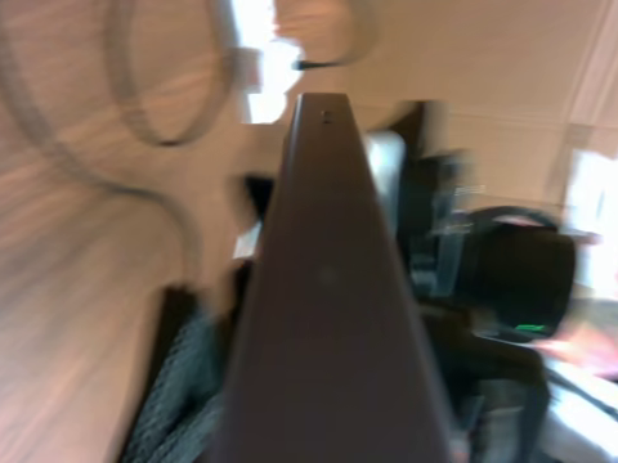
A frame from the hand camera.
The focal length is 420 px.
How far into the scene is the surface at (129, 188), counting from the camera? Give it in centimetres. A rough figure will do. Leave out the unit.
35
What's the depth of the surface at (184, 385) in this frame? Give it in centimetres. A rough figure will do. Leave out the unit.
15
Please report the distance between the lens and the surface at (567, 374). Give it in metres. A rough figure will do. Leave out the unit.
0.33
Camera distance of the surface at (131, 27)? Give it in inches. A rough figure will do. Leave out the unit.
13
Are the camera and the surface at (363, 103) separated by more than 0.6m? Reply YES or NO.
YES
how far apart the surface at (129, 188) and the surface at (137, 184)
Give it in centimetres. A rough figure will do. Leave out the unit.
1
